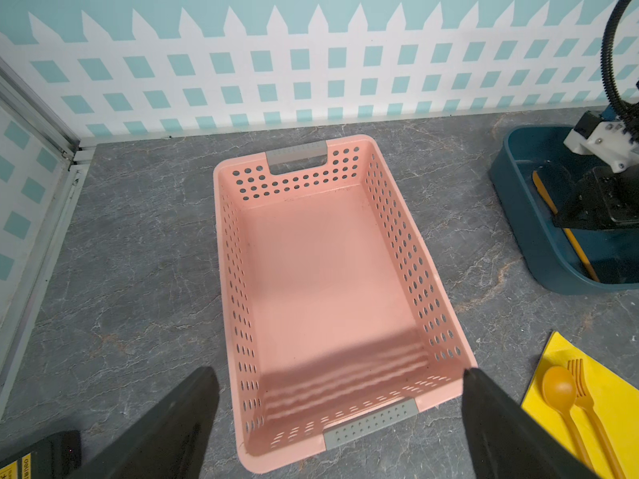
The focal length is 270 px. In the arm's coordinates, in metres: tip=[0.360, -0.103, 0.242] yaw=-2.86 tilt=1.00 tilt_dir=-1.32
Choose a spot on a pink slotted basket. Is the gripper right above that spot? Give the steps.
Pink slotted basket: pixel (405, 248)
Spot straight below the gripper: (326, 397)
Error right in the image ≈ 0.093 m
Error up in the image ≈ 0.143 m
Image right, in the arm's axes = (cos(yaw), sin(yaw)) = (cos(-2.86), sin(-2.86)) = (-0.961, -0.278)
Image up, in the arm's axes = (-sin(yaw), cos(yaw)) = (0.278, -0.961)
Move = error right × image right + error up × image up = 0.093 × (-0.961, -0.278) + 0.143 × (0.278, -0.961) = (-0.050, -0.163) m
Target = tip + move = (0.360, -0.103) + (-0.050, -0.163) = (0.310, -0.266) m
Distance to move = √((-0.050)² + (-0.163)²) = 0.170 m
Lined up (within 0.02 m)? 0.170 ≥ 0.02, so no
